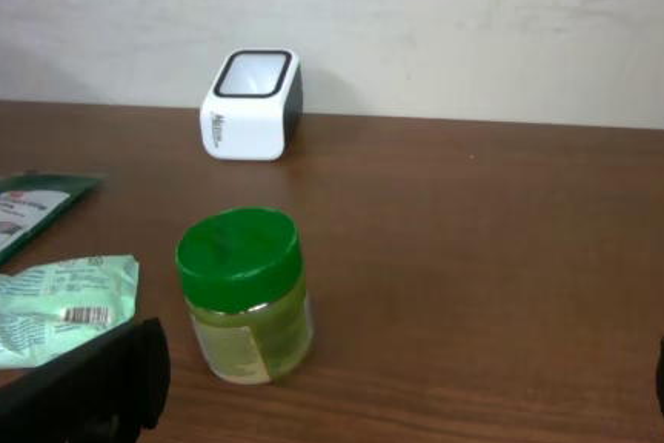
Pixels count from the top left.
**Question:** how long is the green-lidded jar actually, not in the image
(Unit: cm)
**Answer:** about 10.0 cm

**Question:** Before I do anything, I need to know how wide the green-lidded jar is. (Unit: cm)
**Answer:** about 6.0 cm

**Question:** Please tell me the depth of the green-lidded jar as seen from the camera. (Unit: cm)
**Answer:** about 26.4 cm

